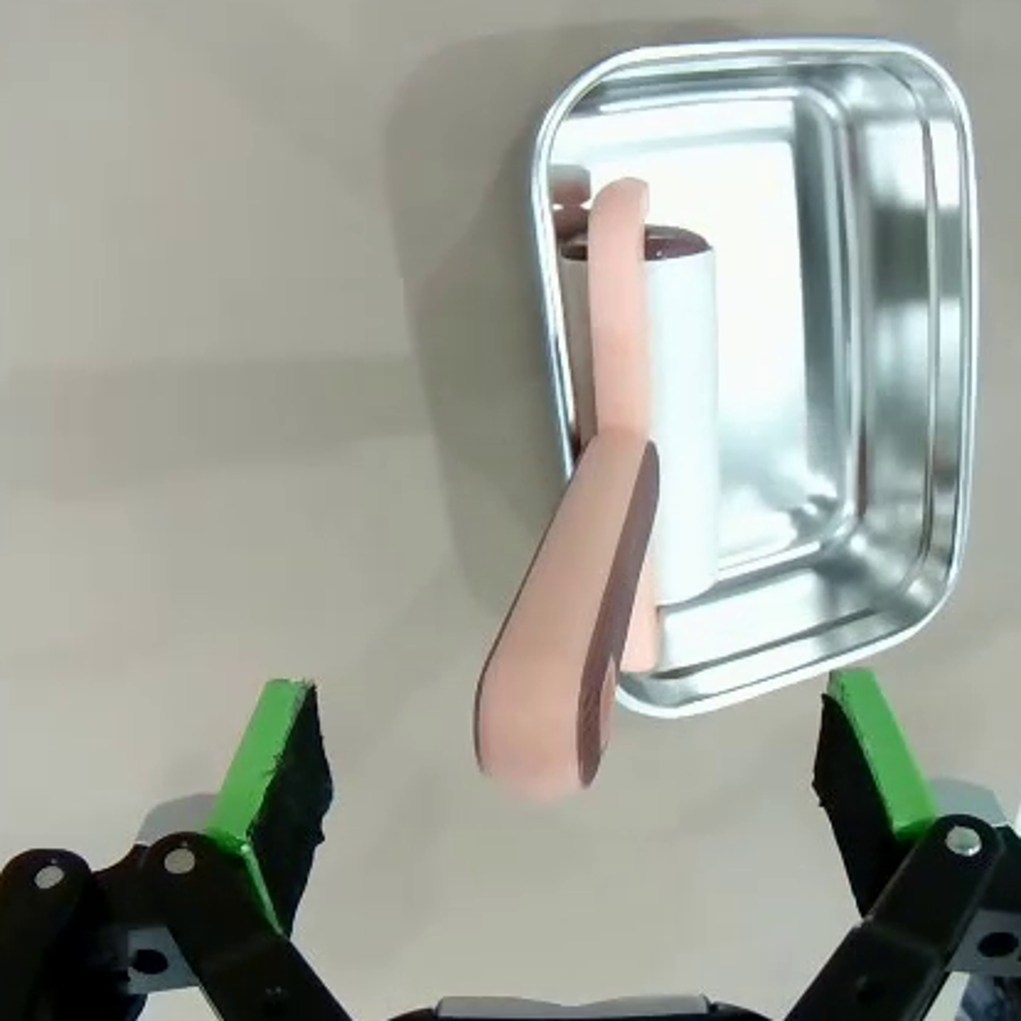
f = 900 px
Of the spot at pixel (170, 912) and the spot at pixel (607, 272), the spot at pixel (607, 272) is lower.
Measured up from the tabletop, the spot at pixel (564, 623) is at 14.0 centimetres.
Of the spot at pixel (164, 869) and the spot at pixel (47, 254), the spot at pixel (164, 869) is higher.
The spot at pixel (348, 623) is 0.0 centimetres above the tabletop.
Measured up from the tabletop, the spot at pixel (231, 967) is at 19.0 centimetres.
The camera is 25.2 centimetres above the tabletop.
